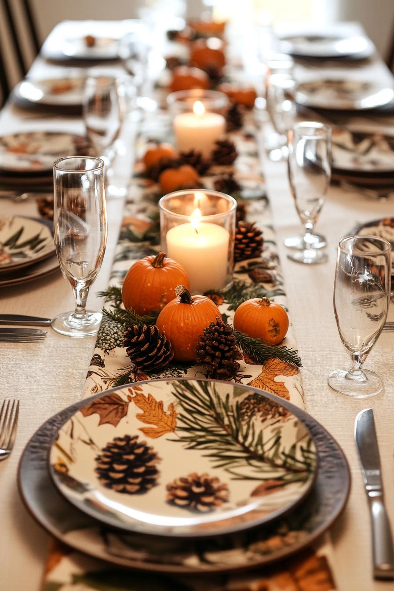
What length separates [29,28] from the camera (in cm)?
336

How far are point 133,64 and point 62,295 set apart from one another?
1.21 m

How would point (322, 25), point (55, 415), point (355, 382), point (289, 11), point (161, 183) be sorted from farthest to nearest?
point (289, 11)
point (322, 25)
point (161, 183)
point (355, 382)
point (55, 415)

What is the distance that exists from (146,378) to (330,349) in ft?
0.85

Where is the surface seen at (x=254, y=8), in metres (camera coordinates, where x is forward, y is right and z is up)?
(4.81, 0.42, 2.11)

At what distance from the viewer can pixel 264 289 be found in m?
1.02

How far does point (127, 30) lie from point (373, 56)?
105 cm

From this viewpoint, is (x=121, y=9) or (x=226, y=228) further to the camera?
(x=121, y=9)

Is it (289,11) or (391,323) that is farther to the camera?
(289,11)

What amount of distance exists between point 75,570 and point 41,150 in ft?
3.92

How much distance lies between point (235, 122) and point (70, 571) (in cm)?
149

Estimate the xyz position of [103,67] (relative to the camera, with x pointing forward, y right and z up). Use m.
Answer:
(2.41, -0.34, 0.84)

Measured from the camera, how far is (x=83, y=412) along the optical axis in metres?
0.67

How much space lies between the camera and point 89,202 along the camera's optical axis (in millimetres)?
869

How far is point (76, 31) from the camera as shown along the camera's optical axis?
2846 millimetres

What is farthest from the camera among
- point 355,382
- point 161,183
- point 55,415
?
point 161,183

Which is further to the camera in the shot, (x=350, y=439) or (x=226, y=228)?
(x=226, y=228)

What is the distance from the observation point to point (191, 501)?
583 mm

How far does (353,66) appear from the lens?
2418 millimetres

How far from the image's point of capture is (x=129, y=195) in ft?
4.55

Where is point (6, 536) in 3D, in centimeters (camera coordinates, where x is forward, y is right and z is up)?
(58, -17, -21)

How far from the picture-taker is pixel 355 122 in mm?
1839

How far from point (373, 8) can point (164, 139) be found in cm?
369
